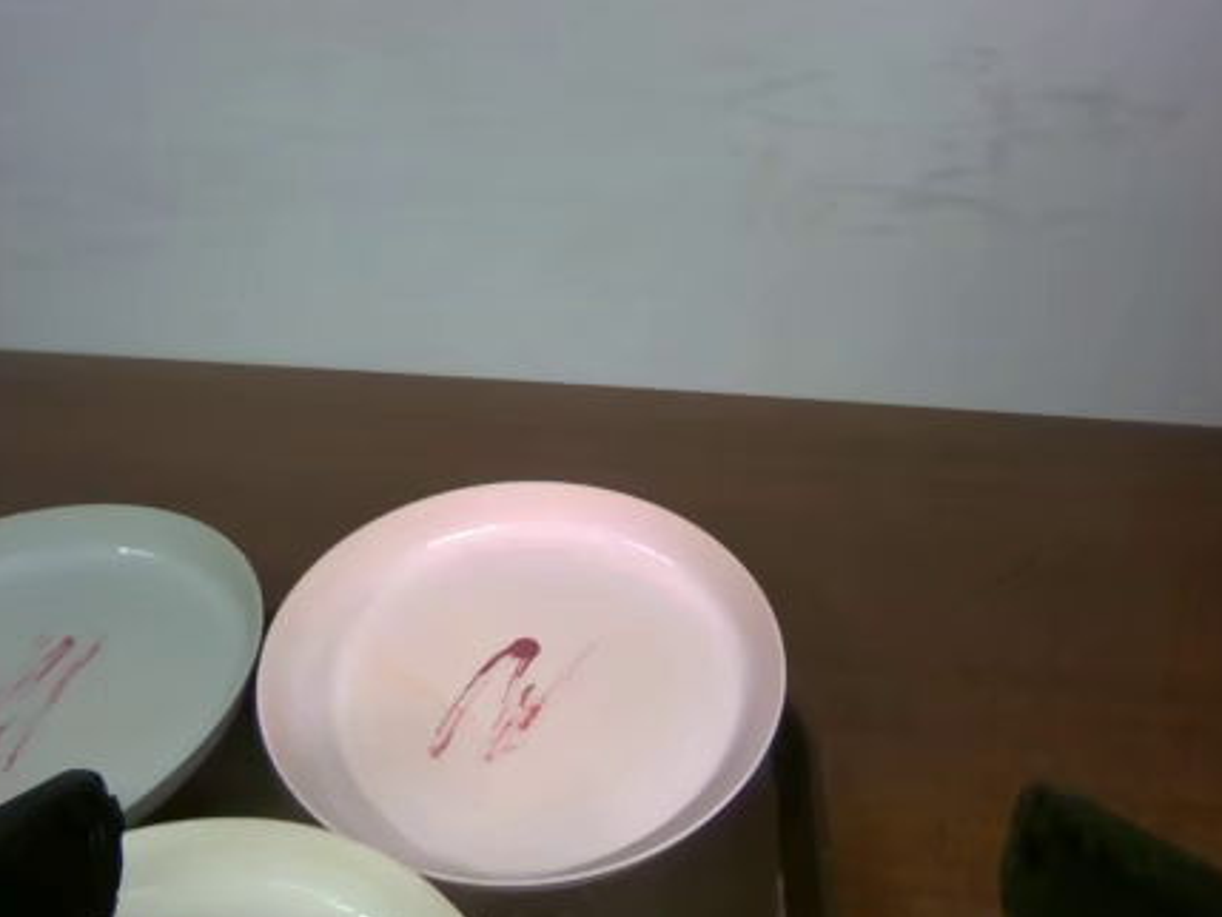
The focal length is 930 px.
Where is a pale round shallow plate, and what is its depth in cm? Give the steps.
Position in the image: (522, 684)
Opposite edges: (257, 686), (781, 686)
Apparent size = 781 - 257 = 524 px
Physical size ≈ 18.2 cm
Distance = focal length * physical size / apparent size = 930 * 18.2 / 524 = 32.3 cm
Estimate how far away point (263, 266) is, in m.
0.64
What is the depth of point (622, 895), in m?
0.28
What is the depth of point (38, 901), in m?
0.08
